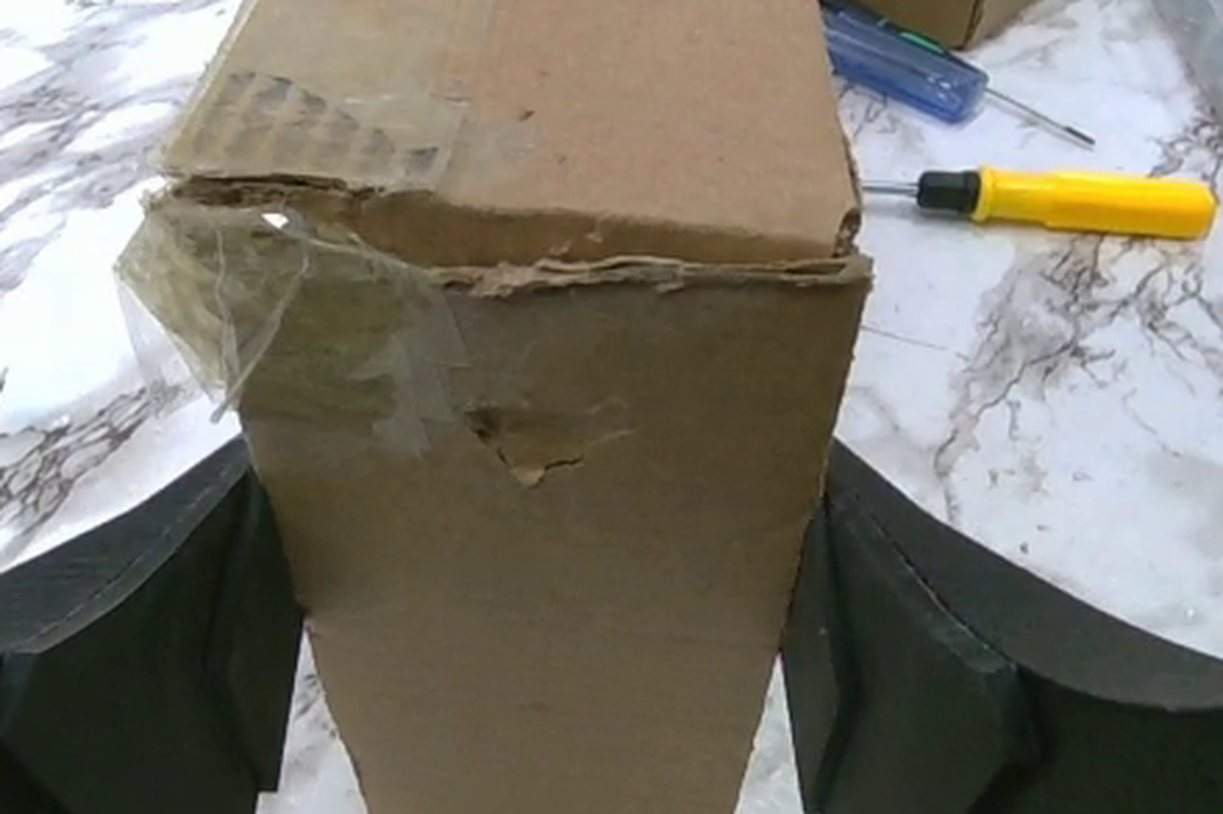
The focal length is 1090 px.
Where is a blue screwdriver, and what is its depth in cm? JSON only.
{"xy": [901, 65], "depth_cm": 43.3}
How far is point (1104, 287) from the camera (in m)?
0.359
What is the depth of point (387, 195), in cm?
9.3
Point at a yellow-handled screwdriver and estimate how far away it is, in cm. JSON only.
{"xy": [1068, 201], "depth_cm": 37.1}
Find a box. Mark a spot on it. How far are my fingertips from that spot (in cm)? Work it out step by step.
Where the fingertips would meet: at (543, 452), depth ≈ 14.9 cm
Box: at (501, 229), depth ≈ 9.4 cm
Ahead = object depth − fingertip depth = 9.4 − 14.9 = -5.5 cm
Right of the fingertips ≈ -0.1 cm
Down from the fingertips ≈ -2.6 cm
Total distance = √(ahead² + right² + down²) = √((-5.5)² + (-0.1)² + (-2.6)²) = 6.1 cm
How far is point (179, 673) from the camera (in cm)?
9.6
